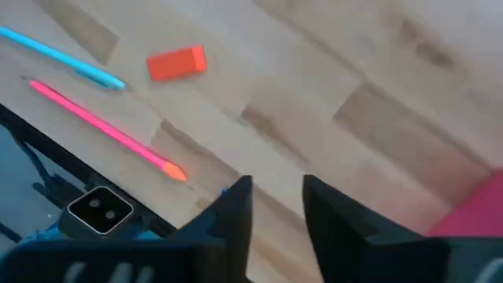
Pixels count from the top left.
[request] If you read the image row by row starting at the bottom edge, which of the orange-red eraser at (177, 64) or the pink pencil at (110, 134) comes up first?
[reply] the pink pencil
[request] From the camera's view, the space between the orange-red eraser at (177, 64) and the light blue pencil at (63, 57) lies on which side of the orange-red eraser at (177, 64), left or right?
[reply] left
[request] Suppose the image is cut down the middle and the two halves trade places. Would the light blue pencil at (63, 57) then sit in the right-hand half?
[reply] yes
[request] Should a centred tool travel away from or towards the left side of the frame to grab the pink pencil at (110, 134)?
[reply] towards
